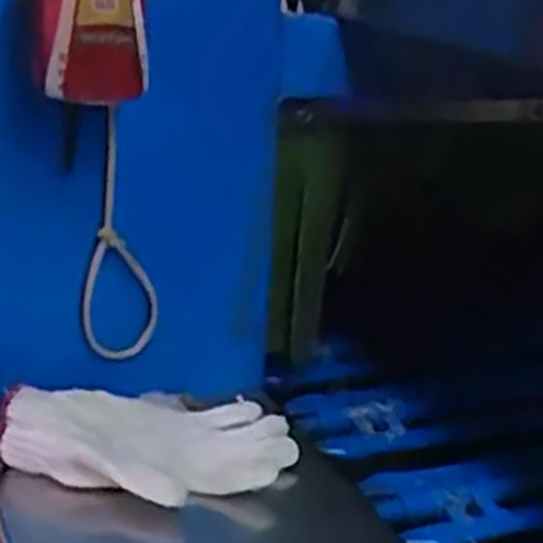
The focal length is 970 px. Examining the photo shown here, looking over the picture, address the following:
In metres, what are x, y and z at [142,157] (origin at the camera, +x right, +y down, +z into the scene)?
(-0.110, -0.097, 0.841)

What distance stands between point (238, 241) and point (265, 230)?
0.029 m

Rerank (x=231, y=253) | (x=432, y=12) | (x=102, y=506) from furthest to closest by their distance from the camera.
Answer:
(x=231, y=253)
(x=432, y=12)
(x=102, y=506)

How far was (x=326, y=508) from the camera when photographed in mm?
671

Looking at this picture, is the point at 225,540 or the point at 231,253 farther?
the point at 231,253

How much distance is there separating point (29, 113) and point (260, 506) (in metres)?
0.314

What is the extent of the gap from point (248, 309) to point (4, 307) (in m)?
0.202

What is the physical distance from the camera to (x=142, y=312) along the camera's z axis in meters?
0.741

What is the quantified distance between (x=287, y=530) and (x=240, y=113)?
0.328 metres

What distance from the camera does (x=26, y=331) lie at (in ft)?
2.420

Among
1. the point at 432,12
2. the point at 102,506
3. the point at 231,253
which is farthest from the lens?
the point at 231,253

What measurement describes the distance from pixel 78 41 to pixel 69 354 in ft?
0.816

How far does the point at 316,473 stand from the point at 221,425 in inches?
3.29

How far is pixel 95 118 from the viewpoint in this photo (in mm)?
684

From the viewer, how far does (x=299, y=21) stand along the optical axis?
76.4 centimetres

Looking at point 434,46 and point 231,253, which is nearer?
point 434,46

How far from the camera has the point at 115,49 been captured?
0.609 m

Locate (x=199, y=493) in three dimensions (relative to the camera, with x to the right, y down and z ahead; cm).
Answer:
(-4.9, 15.1, 65.3)

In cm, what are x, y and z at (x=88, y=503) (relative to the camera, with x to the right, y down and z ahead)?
(-12.4, 15.7, 65.6)

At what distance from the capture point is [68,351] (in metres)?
0.744

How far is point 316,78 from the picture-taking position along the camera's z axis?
750 mm

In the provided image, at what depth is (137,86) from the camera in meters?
0.621

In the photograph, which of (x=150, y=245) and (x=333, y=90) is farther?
(x=150, y=245)
